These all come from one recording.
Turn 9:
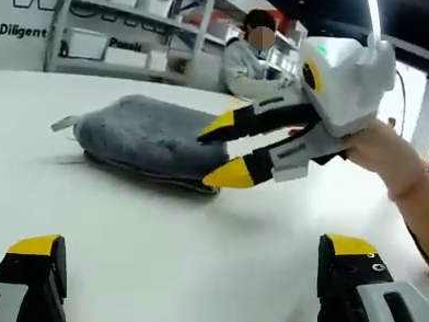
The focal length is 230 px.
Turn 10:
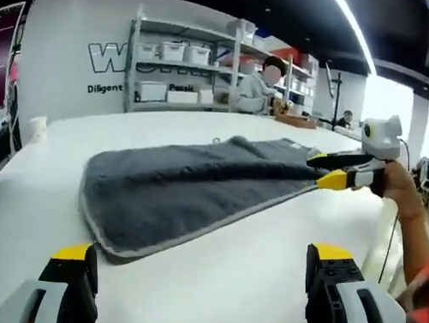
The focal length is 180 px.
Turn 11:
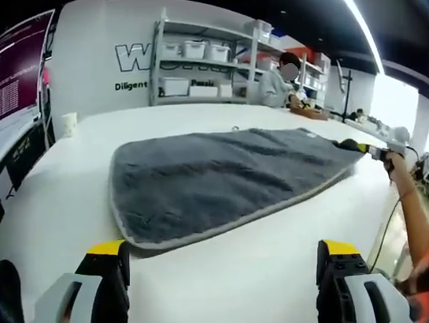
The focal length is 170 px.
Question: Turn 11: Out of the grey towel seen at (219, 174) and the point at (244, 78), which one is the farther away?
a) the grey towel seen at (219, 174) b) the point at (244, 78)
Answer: b

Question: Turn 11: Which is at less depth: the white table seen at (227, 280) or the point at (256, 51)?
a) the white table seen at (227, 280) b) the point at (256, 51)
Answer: a

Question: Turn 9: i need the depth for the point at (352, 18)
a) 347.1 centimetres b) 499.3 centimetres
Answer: a

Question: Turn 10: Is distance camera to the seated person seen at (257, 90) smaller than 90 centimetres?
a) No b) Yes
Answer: a

